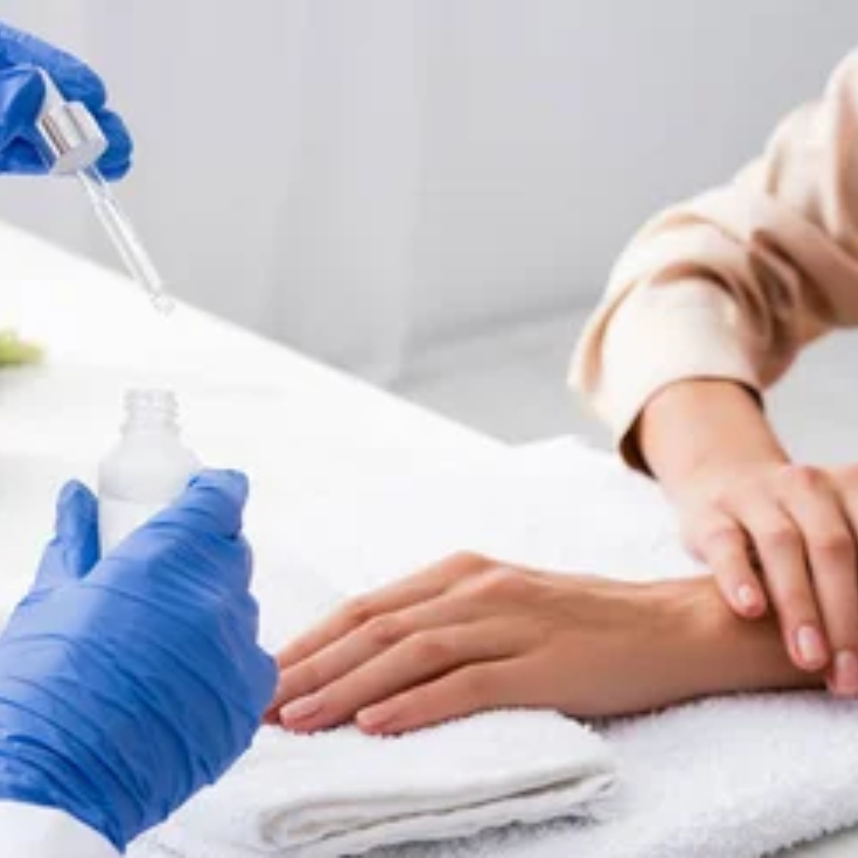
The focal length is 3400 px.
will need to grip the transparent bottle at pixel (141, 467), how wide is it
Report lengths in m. Around 0.03 m
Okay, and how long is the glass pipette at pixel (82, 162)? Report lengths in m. Around 0.10 m
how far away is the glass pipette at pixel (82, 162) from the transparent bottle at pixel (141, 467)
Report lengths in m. Around 0.11 m
